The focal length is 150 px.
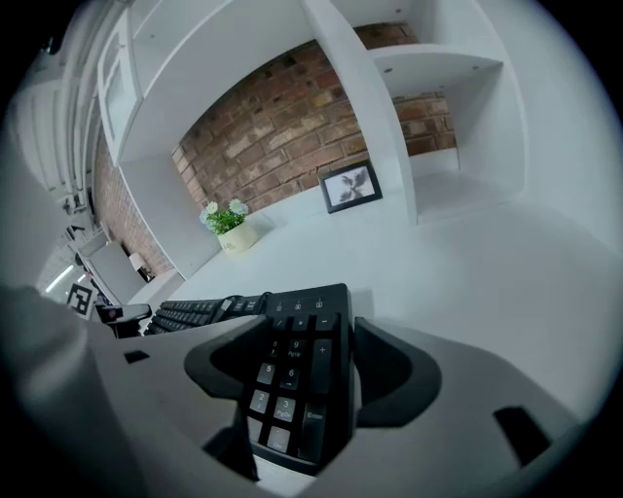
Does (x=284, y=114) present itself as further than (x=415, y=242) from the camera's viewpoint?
Yes

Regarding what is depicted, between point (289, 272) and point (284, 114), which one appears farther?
point (284, 114)

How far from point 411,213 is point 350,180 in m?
0.225

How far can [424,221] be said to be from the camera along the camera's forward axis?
8.06 inches

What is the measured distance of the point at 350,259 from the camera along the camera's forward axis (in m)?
0.211

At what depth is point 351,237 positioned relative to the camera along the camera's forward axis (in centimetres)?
25.9

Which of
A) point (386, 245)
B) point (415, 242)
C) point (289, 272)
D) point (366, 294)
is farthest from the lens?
point (289, 272)

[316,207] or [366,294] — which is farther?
[316,207]

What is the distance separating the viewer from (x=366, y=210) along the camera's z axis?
336 millimetres

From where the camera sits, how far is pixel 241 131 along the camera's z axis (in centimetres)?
42.6

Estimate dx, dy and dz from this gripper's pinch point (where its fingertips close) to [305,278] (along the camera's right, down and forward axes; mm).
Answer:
(-1, -5, 109)

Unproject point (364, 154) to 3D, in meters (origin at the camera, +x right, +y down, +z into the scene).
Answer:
(0.173, -0.297, 0.412)

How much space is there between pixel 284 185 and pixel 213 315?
1.589 ft

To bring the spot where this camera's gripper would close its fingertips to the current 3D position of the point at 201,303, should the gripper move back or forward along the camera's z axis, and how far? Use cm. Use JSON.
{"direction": "forward", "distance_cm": 5.8}

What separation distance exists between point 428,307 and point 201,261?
0.703 meters

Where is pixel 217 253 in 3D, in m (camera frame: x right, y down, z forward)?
(-0.413, 0.032, 0.587)

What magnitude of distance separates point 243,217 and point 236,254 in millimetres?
122

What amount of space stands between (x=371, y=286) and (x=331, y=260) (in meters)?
0.084

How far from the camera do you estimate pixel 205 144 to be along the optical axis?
1.514 feet

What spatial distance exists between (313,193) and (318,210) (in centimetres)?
5.6

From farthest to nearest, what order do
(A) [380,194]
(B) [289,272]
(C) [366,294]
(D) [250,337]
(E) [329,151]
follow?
(E) [329,151] > (A) [380,194] > (B) [289,272] > (C) [366,294] > (D) [250,337]

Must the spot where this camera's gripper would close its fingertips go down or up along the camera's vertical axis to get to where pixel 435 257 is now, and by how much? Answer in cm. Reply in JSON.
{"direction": "up", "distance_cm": 4.0}

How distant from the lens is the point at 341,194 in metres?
0.393

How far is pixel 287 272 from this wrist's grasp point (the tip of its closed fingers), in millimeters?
144

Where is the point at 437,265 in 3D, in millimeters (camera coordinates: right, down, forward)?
(143, 21, 135)

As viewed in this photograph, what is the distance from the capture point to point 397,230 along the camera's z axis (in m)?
0.221

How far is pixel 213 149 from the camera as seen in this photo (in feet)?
1.546
